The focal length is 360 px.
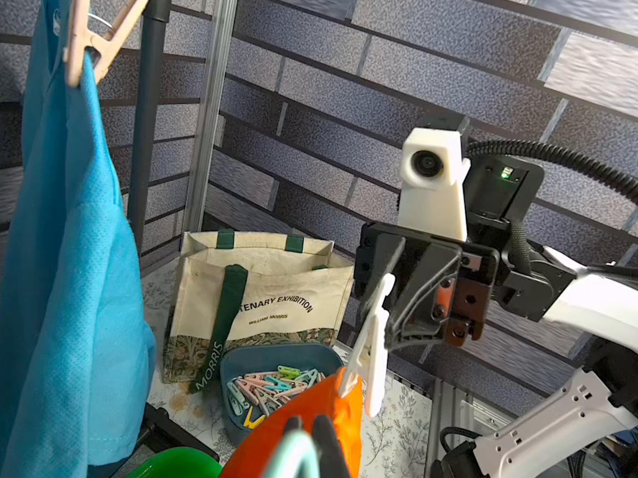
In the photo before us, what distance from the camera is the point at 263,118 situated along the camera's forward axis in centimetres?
82.9

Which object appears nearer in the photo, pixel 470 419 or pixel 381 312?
pixel 381 312

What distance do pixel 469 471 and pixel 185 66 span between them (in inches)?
33.53

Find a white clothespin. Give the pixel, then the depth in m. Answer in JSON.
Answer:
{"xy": [373, 348], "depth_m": 0.198}

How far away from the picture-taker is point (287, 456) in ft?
0.245

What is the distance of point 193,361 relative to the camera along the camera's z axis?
64.4 cm

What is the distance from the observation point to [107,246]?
0.525 feet

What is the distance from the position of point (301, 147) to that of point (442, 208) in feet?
1.976

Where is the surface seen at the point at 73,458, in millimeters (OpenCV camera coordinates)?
(-107, 89, 155)

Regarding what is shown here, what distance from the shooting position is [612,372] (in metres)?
0.444

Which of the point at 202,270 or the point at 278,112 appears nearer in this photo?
the point at 202,270

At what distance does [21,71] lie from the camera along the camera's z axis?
47.9cm

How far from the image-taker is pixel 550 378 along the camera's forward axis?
795 mm

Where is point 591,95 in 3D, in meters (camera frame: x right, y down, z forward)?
(0.444, -0.223, 0.608)

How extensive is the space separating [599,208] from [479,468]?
0.462 m

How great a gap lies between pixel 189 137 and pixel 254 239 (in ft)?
1.060

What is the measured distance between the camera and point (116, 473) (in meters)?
0.502

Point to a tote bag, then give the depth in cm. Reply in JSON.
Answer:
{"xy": [260, 292], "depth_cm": 60.2}

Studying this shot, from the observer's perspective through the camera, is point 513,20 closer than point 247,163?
Yes
